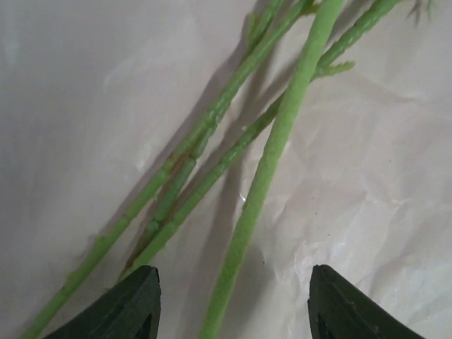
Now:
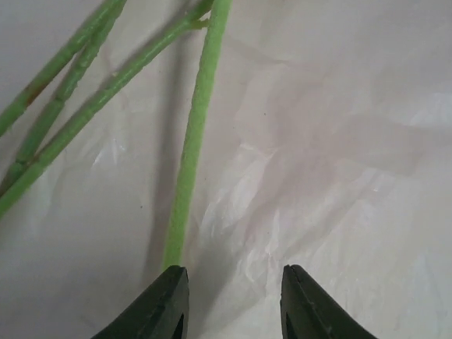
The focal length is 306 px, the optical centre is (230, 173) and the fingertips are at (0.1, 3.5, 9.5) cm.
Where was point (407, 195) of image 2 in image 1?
out of view
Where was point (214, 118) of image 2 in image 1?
[337, 168]
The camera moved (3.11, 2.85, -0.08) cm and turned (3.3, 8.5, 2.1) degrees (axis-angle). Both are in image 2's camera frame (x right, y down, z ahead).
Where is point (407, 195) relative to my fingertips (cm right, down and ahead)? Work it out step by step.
In image 1: out of view, so can't triangulate
Depth ≈ 14.4 cm
Right of the camera = (x − centre x) × depth / focal length = (407 − 230) × 14.4 / 306 = 8.3 cm
Down from the camera = (y − centre y) × depth / focal length = (195 − 173) × 14.4 / 306 = 1.0 cm
From the fingertips = (right, down, depth) − fingertips = (8.3, 1.0, 14.4) − (0.1, 3.5, 9.5) = (8.2, -2.5, 4.9) cm
Would closing now pinch that exact spot? no
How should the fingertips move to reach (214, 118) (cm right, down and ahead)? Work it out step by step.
In image 1: (337, 168)
Lens distortion: small
Corrected for the turn = (337, 168) rotated by (-3.3, -8.5, -2.1) degrees = (288, 183)
Parallax in x = 288 − 214 = 74 px
Pixels from centre = 288 − 230 = 58 px
Depth = (focal length × move right − pixels from centre × move ahead) / parallax = (306 × 3.11 − 58 × (-0.08)) / 74 = (951.66 − (-4.64)) / 74 = 956.3 / 74 = 12.9 cm
Right of the camera = (x − centre x) × depth / focal length = (214 − 230) × 12.9 / 306 = -0.7 cm
Down from the camera = (y − centre y) × depth / focal length = (118 − 173) × 12.9 / 306 = -2.3 cm
From the fingertips = (right, down, depth) − fingertips = (-0.7, -2.3, 12.9) − (0.1, 3.5, 9.5) = (-0.8, -5.8, 3.4) cm
Would closing now pinch that exact spot? no
